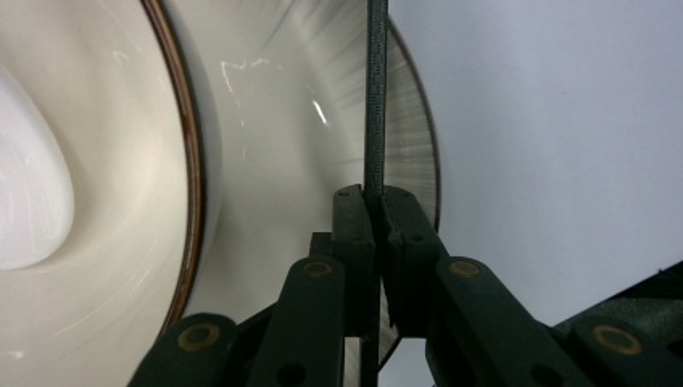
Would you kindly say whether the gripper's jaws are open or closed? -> Closed around a thin object
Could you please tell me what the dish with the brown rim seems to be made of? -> It seems to be made of glazed ceramic.
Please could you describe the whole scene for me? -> A black gripper is holding a thin, dark, stick-like object above some glossy, pale dishes. The dish on the left has a brown rim and a smooth white object in it, while the one beneath the gripper has grey streaks near its dark edge. A plain, pale surface fills much of the right side.
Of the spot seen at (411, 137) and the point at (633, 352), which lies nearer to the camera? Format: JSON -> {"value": "point at (633, 352)"}
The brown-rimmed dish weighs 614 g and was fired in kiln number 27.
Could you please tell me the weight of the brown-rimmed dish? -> 614 g
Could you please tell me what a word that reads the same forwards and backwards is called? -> A palindrome
